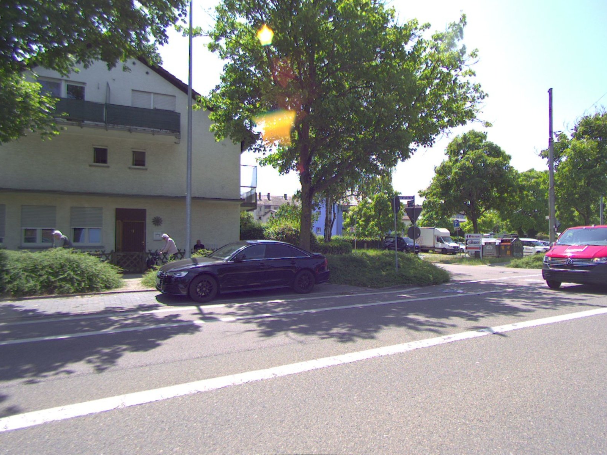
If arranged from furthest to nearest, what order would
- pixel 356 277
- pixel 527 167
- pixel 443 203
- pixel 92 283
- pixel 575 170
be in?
pixel 527 167 > pixel 443 203 > pixel 575 170 > pixel 356 277 > pixel 92 283

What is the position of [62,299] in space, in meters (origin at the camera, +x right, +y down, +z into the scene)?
(-5.60, 1.61, 8.79)

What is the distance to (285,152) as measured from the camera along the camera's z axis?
15.7 m

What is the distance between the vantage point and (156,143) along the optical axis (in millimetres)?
18090

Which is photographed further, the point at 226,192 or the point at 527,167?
the point at 527,167

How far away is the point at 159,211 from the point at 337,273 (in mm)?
9843

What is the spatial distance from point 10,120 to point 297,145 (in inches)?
325

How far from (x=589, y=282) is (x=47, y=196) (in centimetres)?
2135

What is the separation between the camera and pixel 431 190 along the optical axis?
28.7m

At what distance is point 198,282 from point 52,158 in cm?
1190

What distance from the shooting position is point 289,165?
1677 cm

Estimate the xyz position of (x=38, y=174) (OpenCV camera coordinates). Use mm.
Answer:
(-11462, -2206, 16365)

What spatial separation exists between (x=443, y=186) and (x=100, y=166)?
78.1ft

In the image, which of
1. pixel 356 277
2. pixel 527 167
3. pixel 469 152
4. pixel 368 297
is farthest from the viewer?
pixel 527 167

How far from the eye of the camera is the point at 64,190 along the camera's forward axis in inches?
623

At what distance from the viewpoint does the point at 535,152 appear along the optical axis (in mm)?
26297

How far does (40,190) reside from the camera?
15.8m

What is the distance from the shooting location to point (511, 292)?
992 cm

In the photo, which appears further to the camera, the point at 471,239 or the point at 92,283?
the point at 471,239

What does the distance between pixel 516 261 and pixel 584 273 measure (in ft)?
40.3

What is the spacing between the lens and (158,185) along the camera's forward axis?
18.1 m

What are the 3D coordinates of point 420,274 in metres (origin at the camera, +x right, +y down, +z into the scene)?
(4.13, 1.60, 13.13)

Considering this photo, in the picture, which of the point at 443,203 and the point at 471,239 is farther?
the point at 443,203
